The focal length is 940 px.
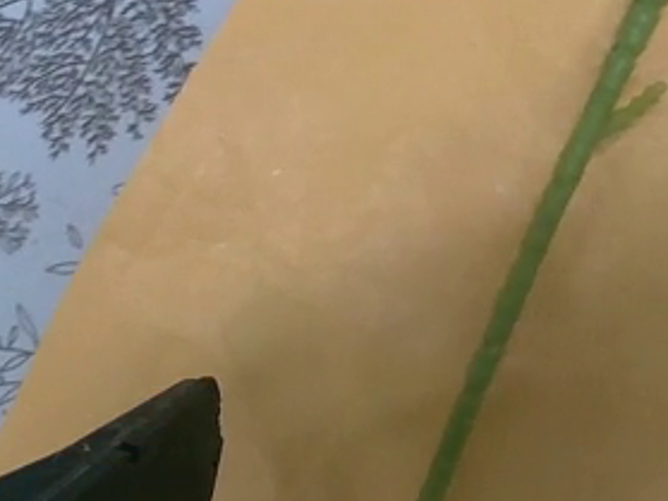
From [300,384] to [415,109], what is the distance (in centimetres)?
5.7

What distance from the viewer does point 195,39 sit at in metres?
0.192

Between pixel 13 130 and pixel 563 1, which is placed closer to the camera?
pixel 563 1

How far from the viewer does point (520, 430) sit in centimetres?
17.3

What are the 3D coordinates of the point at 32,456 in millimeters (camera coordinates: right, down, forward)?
(-60, 41, 196)

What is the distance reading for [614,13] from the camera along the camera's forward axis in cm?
17.1

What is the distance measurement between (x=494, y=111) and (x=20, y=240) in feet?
0.327

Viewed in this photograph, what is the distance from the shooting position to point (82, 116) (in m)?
0.198

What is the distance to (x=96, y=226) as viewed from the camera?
19.7 cm

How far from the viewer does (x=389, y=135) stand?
18.0cm

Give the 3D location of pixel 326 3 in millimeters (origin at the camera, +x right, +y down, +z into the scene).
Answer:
(-1, -47, 184)

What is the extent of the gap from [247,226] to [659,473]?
91mm

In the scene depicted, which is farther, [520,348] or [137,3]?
[137,3]

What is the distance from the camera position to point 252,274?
0.609 ft

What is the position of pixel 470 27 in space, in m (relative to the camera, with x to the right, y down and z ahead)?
(0.026, -0.042, 0.177)

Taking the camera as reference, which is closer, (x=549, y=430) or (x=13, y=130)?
(x=549, y=430)

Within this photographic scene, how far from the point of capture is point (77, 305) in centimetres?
19.4

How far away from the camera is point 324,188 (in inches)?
7.19

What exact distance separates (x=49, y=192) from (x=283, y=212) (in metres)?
0.050

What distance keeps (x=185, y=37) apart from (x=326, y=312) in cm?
6.2
